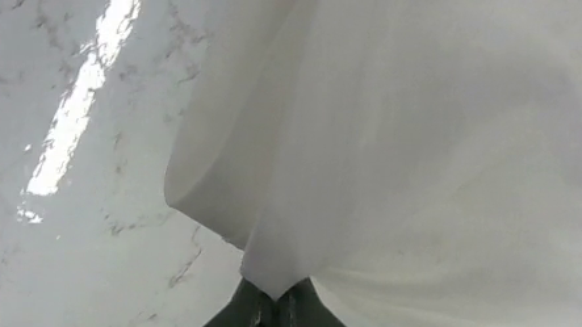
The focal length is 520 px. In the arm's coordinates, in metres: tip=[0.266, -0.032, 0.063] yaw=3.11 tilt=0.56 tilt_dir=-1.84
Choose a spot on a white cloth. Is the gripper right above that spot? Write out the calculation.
White cloth: at (439, 122)
Where the gripper would land: (262, 229)
Offset right in the picture ~ 0.068 m
Offset up in the picture ~ 0.033 m
Picture right, in the arm's axes = (cos(yaw), sin(yaw)) = (cos(3.11), sin(3.11)) = (-1.000, 0.032)
Picture up, in the arm's axes = (-sin(yaw), cos(yaw)) = (-0.032, -1.000)
Move = offset right * picture right + offset up * picture up = 0.068 * (-1.000, 0.032) + 0.033 * (-0.032, -1.000) = (-0.069, -0.031) m
Goal = tip + move = (0.266, -0.032) + (-0.069, -0.031) = (0.197, -0.063) m
Length of the move = sqrt((-0.069)**2 + (-0.031)**2) = 0.076 m
Lined up (within 0.02 m)? 0.076 >= 0.02, so no
